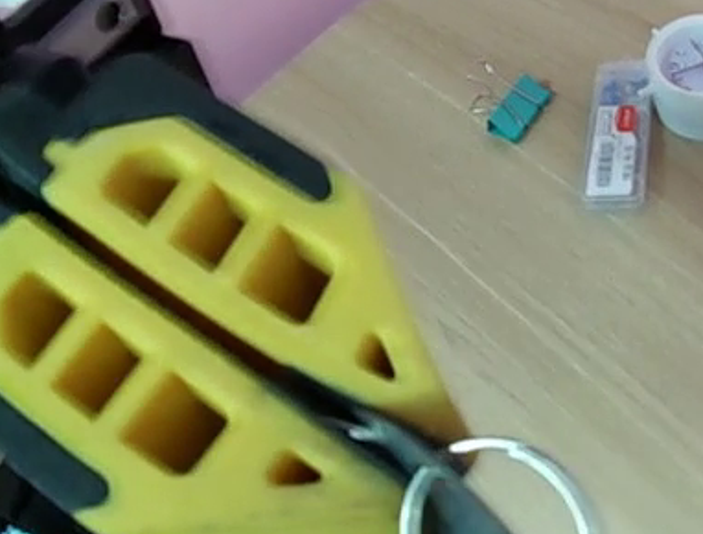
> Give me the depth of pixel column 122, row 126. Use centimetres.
approximately 9.9 centimetres
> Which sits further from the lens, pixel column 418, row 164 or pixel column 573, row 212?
pixel column 418, row 164
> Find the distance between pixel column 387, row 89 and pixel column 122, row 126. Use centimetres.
approximately 57.2 centimetres
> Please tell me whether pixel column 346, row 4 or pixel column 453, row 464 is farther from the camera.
pixel column 346, row 4
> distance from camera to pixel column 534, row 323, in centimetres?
approximately 47.1 centimetres
